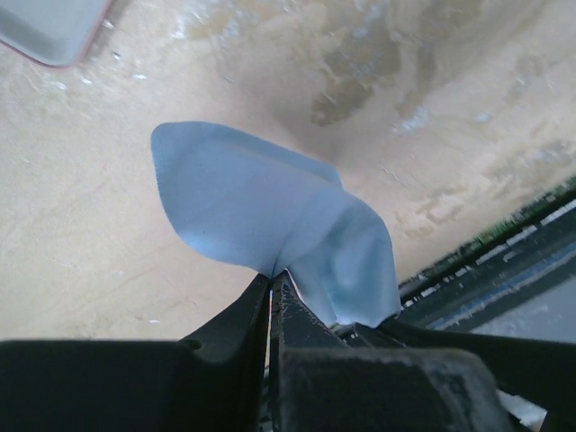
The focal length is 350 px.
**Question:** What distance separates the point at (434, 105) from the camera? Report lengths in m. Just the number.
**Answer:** 0.214

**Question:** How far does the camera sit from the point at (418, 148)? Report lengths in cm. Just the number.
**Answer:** 23.3

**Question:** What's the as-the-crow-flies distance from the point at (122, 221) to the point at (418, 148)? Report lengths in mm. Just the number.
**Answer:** 201

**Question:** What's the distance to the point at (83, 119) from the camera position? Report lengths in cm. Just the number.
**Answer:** 18.3

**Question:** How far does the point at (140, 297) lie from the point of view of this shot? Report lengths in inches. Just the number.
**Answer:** 10.9

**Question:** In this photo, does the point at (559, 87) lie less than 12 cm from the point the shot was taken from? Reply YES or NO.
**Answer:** NO

